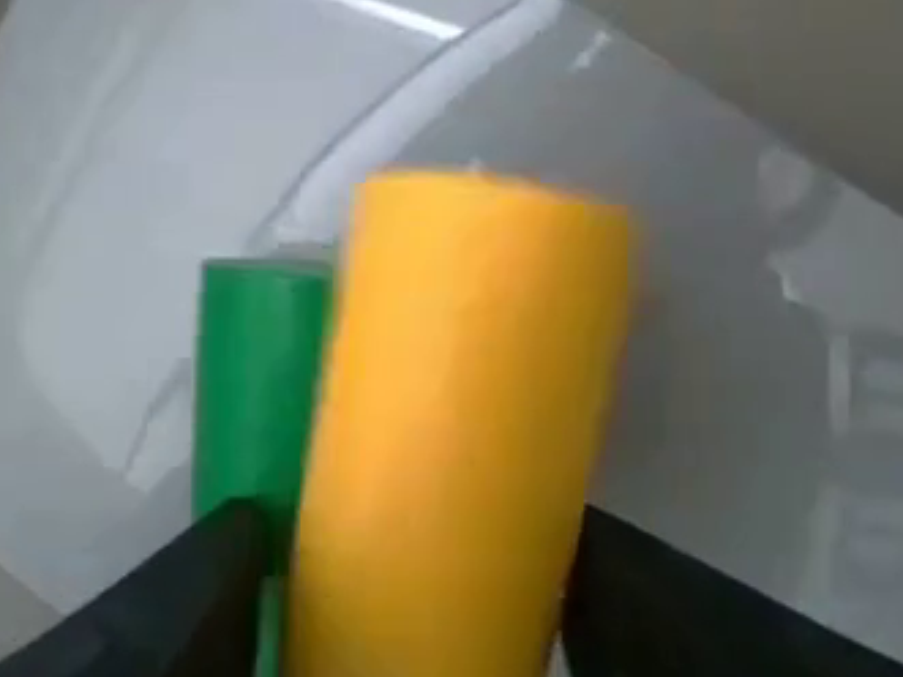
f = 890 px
Suppose the right side of the image were blacked out. Would the part of the grey rectangular tray at column 105, row 255 be hidden?
Answer: no
If this photo were printed as a transparency, would the grey rectangular tray at column 105, row 255 appear on the left or right when viewed face-up?
Answer: left
If the box drawn around the yellow wooden cylinder at column 456, row 470 is expanded until it covers the green block at column 255, row 419 too, which vertical edge of the box stays where it was, the right or left one?
Answer: right
For the green block at column 255, row 419 to have a smaller x coordinate than the yellow wooden cylinder at column 456, row 470, which way must the x-axis increase across the image: left or right?
Answer: right
